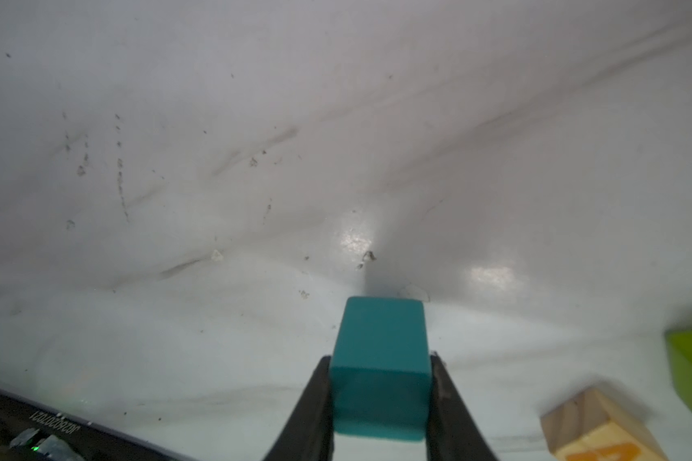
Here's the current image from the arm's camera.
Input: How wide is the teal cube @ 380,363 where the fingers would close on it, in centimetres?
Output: roughly 2.9 centimetres
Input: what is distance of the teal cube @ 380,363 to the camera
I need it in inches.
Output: roughly 3.1 inches
